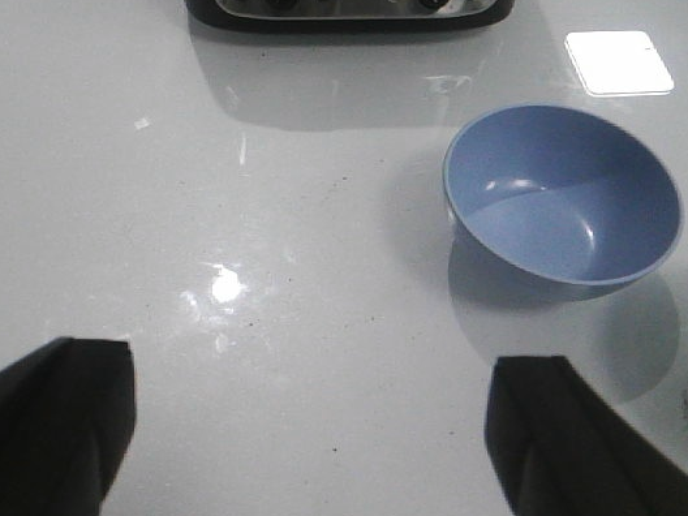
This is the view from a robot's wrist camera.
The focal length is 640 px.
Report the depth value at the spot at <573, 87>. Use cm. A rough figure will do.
51 cm.
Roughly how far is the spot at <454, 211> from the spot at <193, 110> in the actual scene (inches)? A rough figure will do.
9 in.
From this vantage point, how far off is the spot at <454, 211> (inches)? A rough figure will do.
14 in.
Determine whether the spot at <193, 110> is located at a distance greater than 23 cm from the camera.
Yes.
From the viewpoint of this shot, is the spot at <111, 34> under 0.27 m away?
No.
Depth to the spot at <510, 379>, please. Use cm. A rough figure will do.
10 cm.
